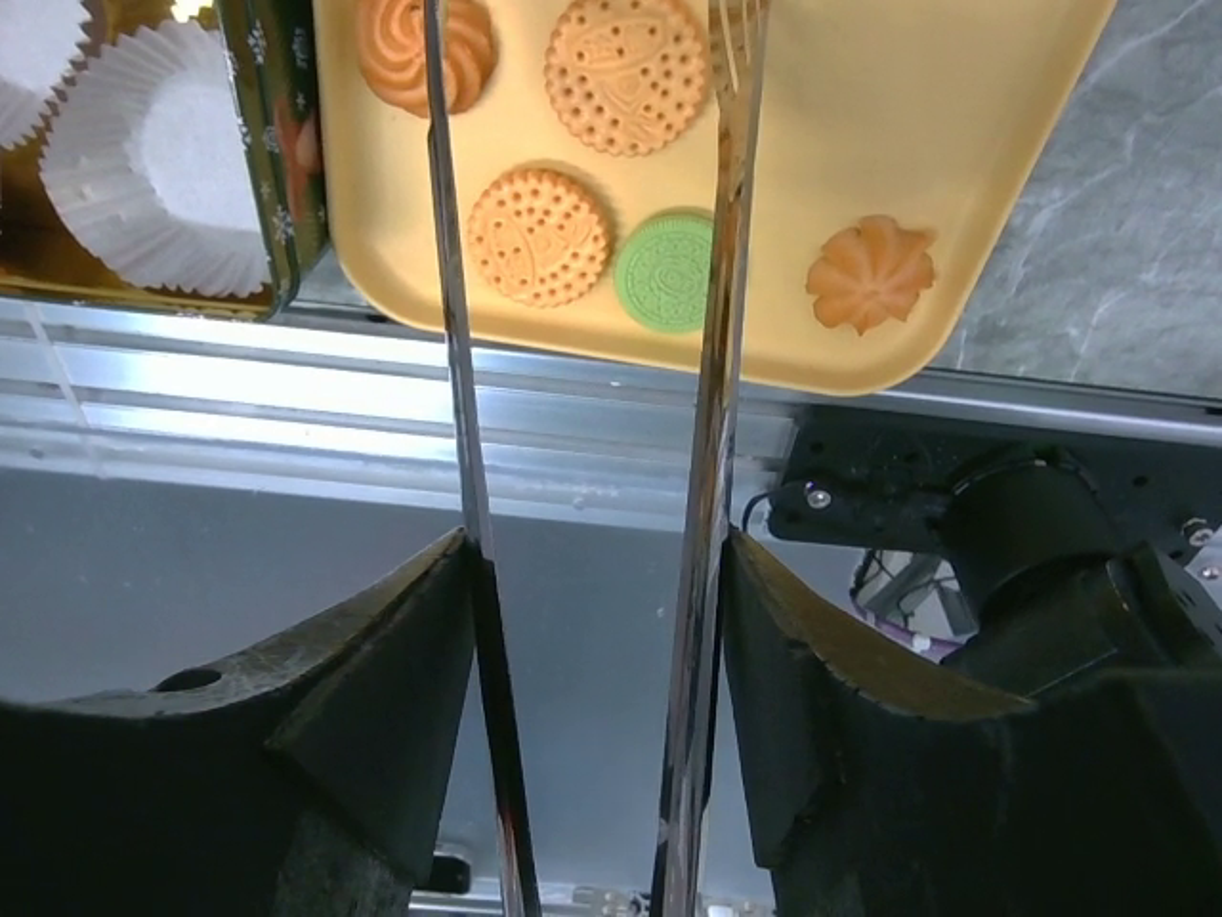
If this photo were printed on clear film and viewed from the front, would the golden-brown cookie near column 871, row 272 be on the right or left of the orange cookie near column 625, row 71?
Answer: Right.
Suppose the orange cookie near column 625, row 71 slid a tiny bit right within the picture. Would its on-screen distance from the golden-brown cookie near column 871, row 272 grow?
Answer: No.
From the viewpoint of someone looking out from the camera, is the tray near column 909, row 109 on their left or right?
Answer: Right.
